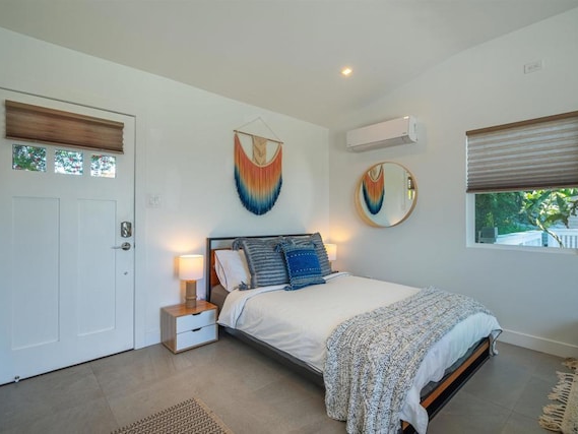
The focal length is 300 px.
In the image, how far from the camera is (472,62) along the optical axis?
10.3 feet

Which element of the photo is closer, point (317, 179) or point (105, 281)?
point (105, 281)

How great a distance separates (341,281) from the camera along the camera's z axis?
3.20 meters

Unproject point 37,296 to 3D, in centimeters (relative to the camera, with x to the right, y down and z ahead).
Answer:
(-194, 61, 229)

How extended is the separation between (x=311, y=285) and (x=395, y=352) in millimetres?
1402

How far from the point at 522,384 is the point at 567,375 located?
44 centimetres

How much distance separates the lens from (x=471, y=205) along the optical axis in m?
3.24

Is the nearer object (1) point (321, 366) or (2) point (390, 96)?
(1) point (321, 366)

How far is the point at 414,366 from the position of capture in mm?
1577

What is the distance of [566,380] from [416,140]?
2564 mm

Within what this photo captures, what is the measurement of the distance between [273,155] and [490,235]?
2.64 meters

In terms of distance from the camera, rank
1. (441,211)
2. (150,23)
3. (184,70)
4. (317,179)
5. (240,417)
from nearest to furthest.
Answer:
(240,417) < (150,23) < (184,70) < (441,211) < (317,179)

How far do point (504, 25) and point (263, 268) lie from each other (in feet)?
10.6

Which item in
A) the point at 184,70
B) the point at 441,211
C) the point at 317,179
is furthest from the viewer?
the point at 317,179

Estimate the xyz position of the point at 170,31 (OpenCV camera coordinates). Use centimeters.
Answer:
(-96, -150, 240)

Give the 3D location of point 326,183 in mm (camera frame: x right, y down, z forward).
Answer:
(579, -516, 4579)

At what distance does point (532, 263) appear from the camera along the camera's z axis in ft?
9.22

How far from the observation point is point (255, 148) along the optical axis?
3.68 metres

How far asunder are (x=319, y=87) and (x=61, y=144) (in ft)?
8.58

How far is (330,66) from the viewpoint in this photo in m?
3.13

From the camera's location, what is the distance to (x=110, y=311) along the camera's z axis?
263 centimetres

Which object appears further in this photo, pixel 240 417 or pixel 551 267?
pixel 551 267

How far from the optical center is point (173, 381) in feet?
7.24
